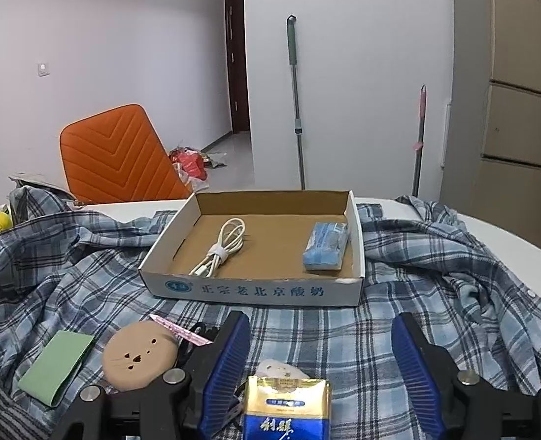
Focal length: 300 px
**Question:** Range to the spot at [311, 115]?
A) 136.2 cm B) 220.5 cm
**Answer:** A

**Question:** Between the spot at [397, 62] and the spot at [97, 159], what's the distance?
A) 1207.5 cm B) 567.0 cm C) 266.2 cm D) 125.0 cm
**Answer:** D

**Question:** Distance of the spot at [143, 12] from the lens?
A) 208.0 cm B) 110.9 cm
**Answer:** A

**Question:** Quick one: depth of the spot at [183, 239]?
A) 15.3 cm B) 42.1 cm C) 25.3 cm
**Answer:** B

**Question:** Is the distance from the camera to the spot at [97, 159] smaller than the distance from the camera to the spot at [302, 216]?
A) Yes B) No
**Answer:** B

